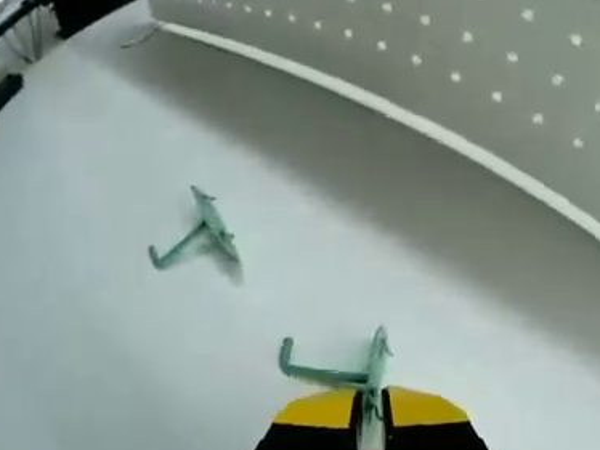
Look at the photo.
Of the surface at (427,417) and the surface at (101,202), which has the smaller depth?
the surface at (427,417)
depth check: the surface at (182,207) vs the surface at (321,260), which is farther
the surface at (182,207)
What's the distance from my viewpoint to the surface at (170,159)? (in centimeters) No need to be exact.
21 centimetres
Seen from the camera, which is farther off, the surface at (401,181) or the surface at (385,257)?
the surface at (401,181)
